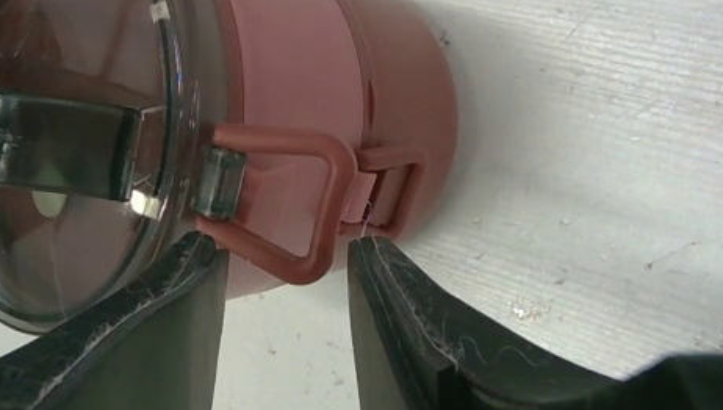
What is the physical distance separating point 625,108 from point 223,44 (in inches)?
7.12

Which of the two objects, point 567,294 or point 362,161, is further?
point 567,294

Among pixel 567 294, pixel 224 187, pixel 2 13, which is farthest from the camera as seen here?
pixel 567 294

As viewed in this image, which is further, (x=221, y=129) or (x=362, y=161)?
(x=362, y=161)

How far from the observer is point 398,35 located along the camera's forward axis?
267 millimetres

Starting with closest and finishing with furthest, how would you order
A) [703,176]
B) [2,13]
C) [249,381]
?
[2,13] → [703,176] → [249,381]

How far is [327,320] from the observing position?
368mm

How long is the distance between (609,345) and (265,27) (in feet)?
0.647

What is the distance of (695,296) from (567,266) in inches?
1.91

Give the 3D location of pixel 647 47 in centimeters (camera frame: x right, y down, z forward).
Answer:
(11.3, -6.3, 27.8)

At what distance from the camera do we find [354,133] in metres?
0.222

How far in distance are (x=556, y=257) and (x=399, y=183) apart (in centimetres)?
9.5

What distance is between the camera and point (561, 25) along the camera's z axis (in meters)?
0.295

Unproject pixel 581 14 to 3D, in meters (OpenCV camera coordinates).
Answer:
(0.092, -0.080, 0.290)

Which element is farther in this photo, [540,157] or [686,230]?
[540,157]

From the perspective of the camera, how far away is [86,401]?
0.196 ft

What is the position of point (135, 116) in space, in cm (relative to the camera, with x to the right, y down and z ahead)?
(-5.7, -2.2, 16.5)

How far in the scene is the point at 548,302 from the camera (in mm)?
305

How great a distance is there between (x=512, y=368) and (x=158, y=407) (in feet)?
0.140

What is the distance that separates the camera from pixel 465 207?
0.323 m

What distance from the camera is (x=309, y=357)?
0.376 m

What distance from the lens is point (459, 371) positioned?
7.5 cm

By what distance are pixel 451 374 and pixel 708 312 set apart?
235mm
